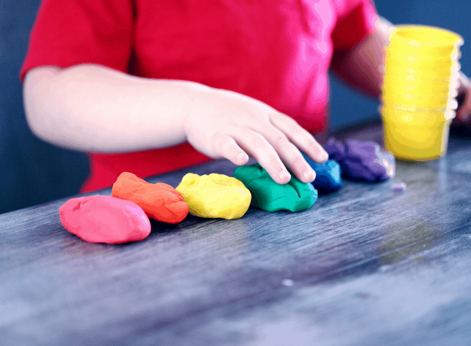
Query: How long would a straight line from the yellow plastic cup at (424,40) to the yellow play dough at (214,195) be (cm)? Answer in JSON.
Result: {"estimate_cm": 29.2}
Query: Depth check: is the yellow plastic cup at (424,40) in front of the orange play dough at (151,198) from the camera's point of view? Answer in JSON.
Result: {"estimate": false}
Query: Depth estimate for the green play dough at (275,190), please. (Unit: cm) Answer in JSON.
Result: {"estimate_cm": 56.1}
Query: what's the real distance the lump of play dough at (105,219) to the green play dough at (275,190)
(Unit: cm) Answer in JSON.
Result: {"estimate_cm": 13.3}
